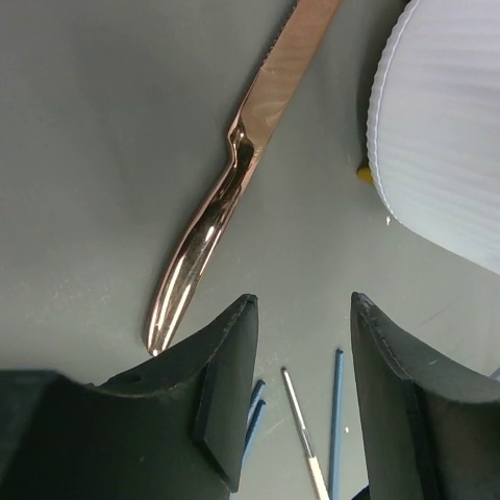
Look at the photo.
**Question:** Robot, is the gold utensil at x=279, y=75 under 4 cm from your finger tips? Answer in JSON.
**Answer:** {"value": false}

